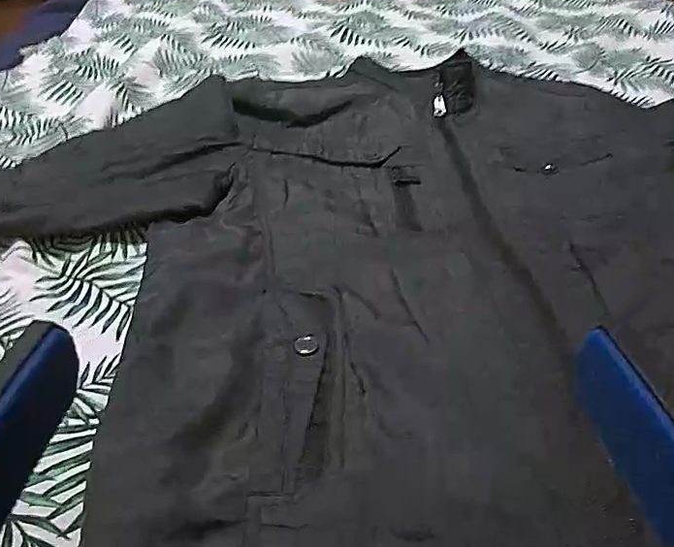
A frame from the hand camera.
pixel of the black jacket - x=413, y=336
depth at the point at x=609, y=25 - 90.0 centimeters
the point at x=622, y=106 distance from lens - 63.4 centimeters
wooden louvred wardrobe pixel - can't see any wooden louvred wardrobe
